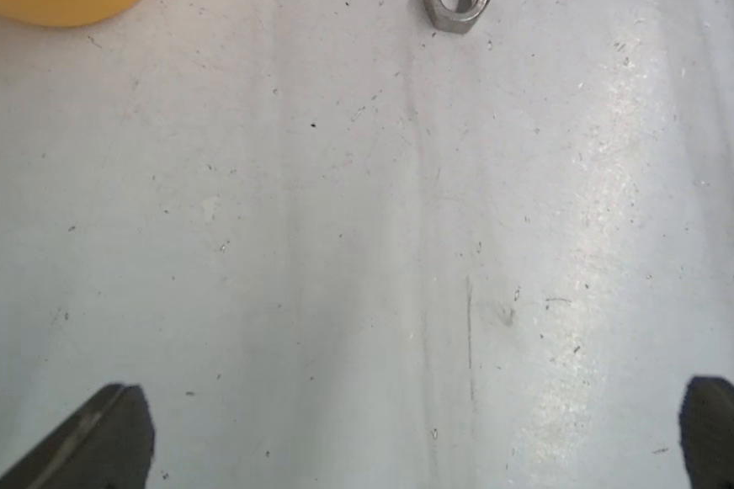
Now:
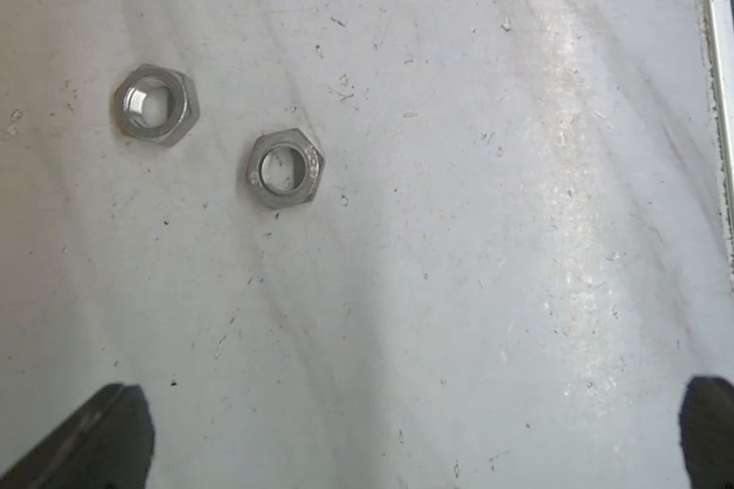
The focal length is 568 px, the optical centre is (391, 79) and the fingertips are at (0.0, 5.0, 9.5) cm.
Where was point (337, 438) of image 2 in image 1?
[427, 224]
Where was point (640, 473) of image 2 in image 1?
[672, 370]
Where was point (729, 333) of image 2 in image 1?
out of view
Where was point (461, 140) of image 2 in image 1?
[597, 39]
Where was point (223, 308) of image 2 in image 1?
[370, 85]
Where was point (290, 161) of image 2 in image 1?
out of view
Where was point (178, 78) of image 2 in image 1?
out of view
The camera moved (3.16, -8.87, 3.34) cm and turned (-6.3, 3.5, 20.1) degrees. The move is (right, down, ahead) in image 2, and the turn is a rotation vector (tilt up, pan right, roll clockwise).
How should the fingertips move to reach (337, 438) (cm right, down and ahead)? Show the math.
In image 1: (427, 224)
Lens distortion: small
Corrected for the turn = (427, 224) rotated by (6.3, -3.5, -20.1) degrees = (428, 145)
Parallax in y = 145 - 438 = -293 px
Pixels from centre = 145 - 79 = 66 px
Depth = (focal length * move down - pixels from centre * move ahead) / parallax = (568 * (-8.87) - 66 * 3.34) / (-293) = (-5038.16 - 220.44) / (-293) = -5258.6 / (-293) = 17.9 cm
Right of the camera ≈ -1.7 cm
Down from the camera ≈ 10.6 cm
From the fingertips = (right, down, depth) - fingertips = (-1.7, 10.6, 17.9) - (0.0, 5.0, 9.5) = (-1.7, 5.6, 8.4) cm
Between the fingers? no
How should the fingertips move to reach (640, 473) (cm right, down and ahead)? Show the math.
In image 1: (672, 370)
Lens distortion: small
Corrected for the turn = (672, 370) rotated by (6.3, -3.5, -20.1) degrees = (687, 190)
Parallax in y = 190 - 473 = -283 px
Pixels from centre = 190 - 79 = 111 px
Depth = (focal length * move down - pixels from centre * move ahead) / parallax = (568 * (-8.87) - 111 * 3.34) / (-283) = (-5038.16 - 370.74) / (-283) = -5408.9 / (-283) = 19.1 cm
Right of the camera ≈ 8.4 cm
Down from the camera ≈ 12.4 cm
From the fingertips = (right, down, depth) - fingertips = (8.4, 12.4, 19.1) - (0.0, 5.0, 9.5) = (8.4, 7.4, 9.6) cm
Between the fingers? no
